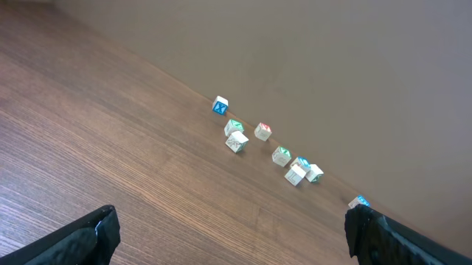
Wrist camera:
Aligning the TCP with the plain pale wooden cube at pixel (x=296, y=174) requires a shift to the right.
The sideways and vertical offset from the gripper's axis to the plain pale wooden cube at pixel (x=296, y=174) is 124 millimetres right and 227 millimetres down.
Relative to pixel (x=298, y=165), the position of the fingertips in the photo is lower.
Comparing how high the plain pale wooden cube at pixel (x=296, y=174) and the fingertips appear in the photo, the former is higher.
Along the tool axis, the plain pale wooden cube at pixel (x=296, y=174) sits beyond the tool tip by 343 millimetres.
